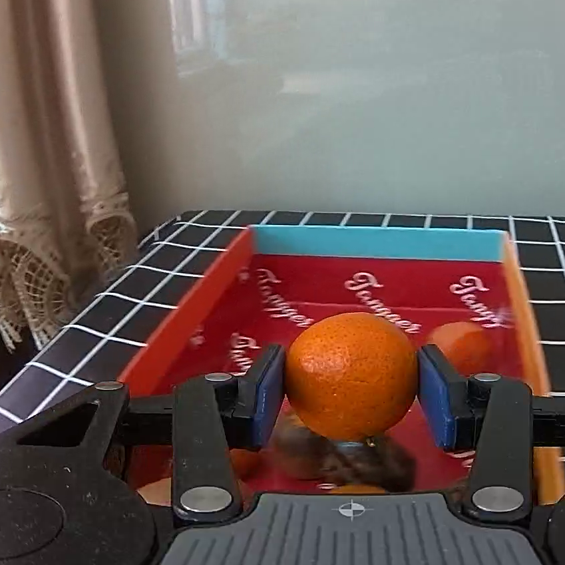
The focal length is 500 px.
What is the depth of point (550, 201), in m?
0.49
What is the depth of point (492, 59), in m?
0.45
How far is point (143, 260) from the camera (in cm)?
41.6
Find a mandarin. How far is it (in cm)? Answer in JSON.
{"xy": [351, 366], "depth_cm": 12.0}
